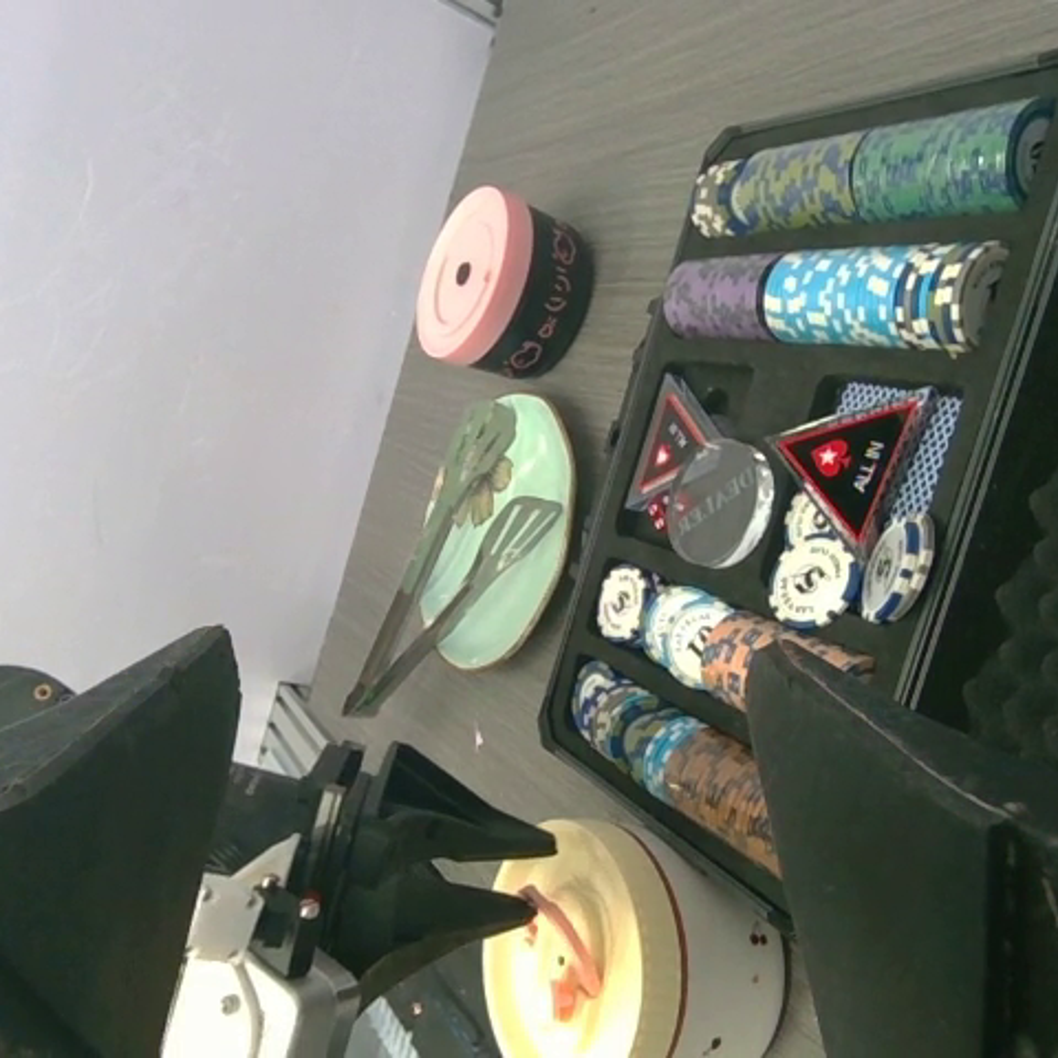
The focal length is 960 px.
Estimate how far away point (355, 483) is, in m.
1.008
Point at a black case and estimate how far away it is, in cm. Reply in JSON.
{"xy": [763, 384], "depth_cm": 42.2}
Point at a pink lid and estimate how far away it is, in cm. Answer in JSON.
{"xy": [470, 287], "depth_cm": 65.3}
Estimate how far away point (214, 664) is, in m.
0.135
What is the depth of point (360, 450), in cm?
100.1
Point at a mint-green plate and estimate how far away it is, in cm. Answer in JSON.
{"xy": [497, 622], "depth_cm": 63.6}
